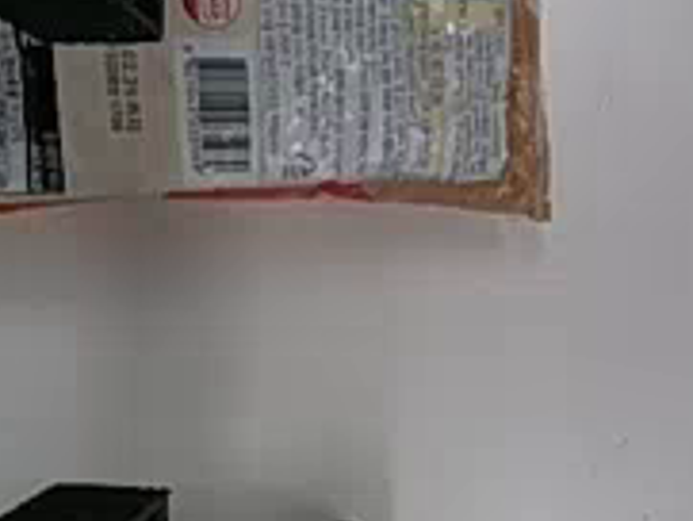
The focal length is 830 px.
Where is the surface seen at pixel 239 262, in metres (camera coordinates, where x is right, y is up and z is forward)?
(-0.034, -0.001, 0.281)

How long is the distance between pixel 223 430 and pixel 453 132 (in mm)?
121

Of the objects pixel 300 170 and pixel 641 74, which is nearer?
pixel 300 170

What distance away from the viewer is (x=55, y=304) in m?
0.259

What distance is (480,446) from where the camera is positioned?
1.015 feet

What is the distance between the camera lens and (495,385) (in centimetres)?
31.4

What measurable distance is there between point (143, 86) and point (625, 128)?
210mm

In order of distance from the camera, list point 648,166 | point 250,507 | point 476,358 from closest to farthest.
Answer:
1. point 250,507
2. point 476,358
3. point 648,166

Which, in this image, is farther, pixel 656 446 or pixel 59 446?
pixel 656 446

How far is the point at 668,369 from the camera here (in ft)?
1.145

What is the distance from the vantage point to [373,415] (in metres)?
0.294

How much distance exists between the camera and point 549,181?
30.2 cm

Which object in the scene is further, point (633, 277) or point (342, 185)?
point (633, 277)

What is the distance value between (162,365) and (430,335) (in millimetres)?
95

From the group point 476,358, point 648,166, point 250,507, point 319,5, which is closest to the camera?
point 319,5

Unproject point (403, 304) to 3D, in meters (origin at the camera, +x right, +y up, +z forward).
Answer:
(0.022, -0.016, 0.302)

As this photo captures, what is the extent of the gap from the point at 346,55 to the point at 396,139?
3.0 cm

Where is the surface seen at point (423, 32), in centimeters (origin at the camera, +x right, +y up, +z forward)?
(2.5, 7.1, 25.9)

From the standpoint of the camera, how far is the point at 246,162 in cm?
24.5

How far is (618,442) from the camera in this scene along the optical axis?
0.335 metres

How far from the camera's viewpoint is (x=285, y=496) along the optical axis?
280mm

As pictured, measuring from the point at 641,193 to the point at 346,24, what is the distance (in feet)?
0.555

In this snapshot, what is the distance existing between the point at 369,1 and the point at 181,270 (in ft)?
0.334
